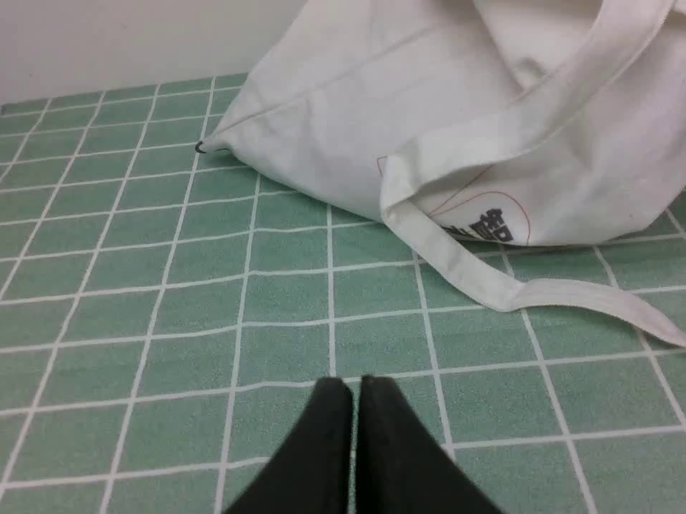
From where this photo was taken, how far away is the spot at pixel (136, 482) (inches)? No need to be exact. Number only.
10
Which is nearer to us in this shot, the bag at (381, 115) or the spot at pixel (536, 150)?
spot at pixel (536, 150)
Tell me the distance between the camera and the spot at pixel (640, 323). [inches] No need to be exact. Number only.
11
